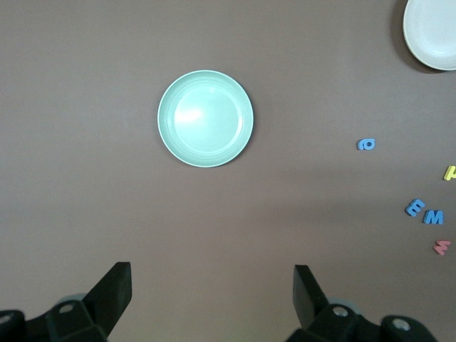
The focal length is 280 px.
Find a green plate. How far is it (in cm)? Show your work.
Location: (205, 119)
Opposite edges: (157, 118), (254, 118)
Apparent size = 254 - 157 = 97 px
Physical size: about 20.1 cm
Depth = focal length * physical size / apparent size = 280 * 20.1 / 97 = 58.0 cm
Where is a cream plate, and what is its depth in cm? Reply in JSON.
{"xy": [430, 32], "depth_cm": 56.0}
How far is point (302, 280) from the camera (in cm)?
13.1
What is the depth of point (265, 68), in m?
0.583
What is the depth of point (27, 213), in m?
0.629
